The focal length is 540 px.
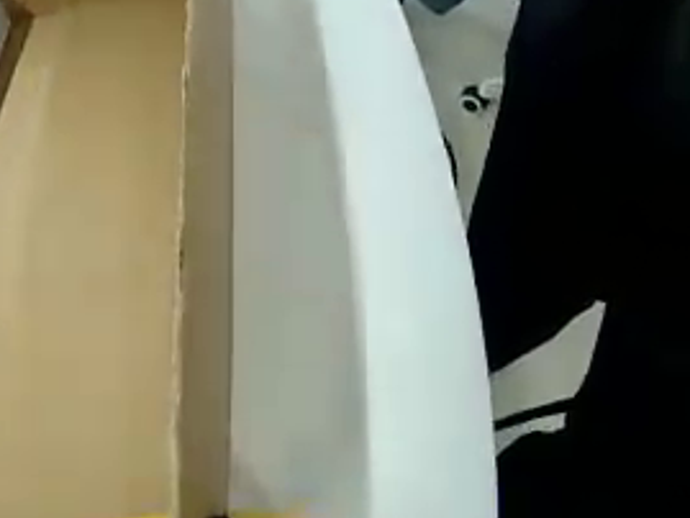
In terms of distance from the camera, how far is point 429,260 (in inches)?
7.31

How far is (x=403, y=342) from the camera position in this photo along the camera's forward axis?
0.173m

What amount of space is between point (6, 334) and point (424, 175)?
0.162 meters

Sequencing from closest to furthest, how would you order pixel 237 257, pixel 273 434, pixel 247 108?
1. pixel 273 434
2. pixel 237 257
3. pixel 247 108

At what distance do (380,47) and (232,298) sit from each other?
0.441 feet

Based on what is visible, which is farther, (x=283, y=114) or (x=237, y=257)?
(x=283, y=114)

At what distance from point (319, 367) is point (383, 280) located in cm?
3.6

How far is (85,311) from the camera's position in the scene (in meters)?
0.167

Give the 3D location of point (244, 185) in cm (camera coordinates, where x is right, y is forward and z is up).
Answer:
(-3.6, 19.4, 2.7)

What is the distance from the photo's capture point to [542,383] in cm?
94.8

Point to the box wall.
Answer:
[203, 170]

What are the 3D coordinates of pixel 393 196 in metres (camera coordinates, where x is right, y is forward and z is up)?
(0.018, 0.196, 0.022)

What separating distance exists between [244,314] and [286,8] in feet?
0.503

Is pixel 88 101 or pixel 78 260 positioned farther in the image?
pixel 88 101

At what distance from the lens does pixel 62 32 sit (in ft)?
0.757

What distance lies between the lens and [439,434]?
0.160m

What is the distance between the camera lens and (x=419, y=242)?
0.188 meters

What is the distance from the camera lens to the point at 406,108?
0.704ft
